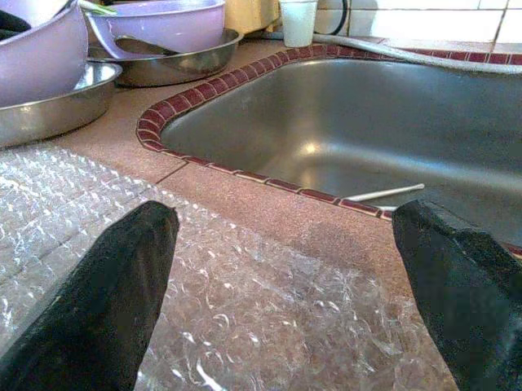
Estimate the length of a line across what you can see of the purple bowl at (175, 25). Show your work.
True size ≈ 12.4 cm
Edges: (96, 34), (223, 20)
Size in the image = sqrt((223 - 96)^2 + (34 - 20)^2) = 128 px
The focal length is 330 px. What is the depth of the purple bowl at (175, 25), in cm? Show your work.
Distance = focal length * true size / size in the image = 330 * 12.4 / 128 = 32.0 cm
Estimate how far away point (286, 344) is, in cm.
9.7
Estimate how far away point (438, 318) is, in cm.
7.9
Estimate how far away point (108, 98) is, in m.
0.252
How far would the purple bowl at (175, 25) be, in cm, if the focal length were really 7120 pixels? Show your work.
Distance = focal length * true size / size in the image = 7120 * 12.4 / 128 = 689.8 cm
